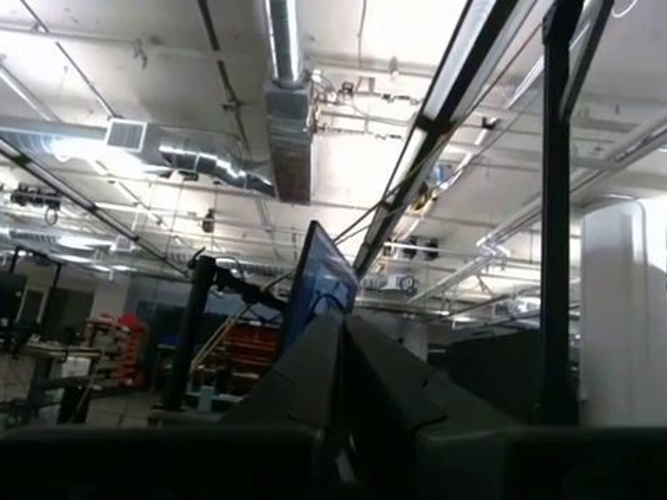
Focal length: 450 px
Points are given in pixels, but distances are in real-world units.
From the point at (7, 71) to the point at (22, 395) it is 2.5 metres.
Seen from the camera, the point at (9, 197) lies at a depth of 4.3 metres.
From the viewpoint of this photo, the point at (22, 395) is 3.4 metres away.
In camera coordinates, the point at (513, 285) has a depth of 4.8 metres.
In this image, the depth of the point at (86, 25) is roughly 2.4 metres.
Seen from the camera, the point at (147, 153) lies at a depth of 3.0 metres.
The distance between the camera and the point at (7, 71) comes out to 2.8 metres.
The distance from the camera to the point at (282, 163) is 3.0 metres.
